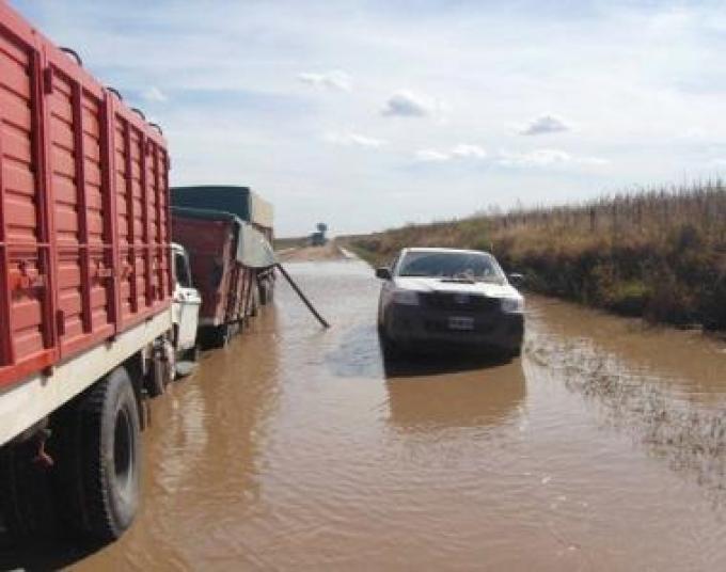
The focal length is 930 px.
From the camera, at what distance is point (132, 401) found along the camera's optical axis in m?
5.97

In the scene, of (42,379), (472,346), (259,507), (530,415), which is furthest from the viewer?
(472,346)

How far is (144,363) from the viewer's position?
23.1ft

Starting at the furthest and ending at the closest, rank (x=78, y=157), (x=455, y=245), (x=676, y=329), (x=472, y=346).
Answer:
(x=455, y=245), (x=676, y=329), (x=472, y=346), (x=78, y=157)

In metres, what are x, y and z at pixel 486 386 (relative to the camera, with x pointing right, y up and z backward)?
(1.42, -1.16, -10.73)

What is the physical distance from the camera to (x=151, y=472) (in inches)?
280

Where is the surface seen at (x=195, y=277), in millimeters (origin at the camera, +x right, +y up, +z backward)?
(-2359, 113, -13195)

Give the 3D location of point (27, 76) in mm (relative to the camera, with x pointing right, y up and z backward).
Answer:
(-1475, 922, -4105)

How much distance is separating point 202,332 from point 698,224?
1128 centimetres

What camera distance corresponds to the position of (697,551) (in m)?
5.35

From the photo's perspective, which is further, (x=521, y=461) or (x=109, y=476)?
(x=521, y=461)

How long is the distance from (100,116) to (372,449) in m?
3.62

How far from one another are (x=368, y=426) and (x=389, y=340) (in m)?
4.40

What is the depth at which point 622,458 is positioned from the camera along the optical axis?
7.36 meters

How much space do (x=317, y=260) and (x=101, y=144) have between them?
47291 millimetres

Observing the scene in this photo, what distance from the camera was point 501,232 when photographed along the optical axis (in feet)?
125

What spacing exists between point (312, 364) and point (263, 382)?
147 centimetres

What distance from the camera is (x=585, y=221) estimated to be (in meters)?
29.4

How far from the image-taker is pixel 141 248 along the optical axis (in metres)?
6.86

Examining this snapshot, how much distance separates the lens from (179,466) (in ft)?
23.9

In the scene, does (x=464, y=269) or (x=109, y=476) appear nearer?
(x=109, y=476)

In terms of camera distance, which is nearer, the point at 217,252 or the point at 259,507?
the point at 259,507

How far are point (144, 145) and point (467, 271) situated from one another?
721 centimetres
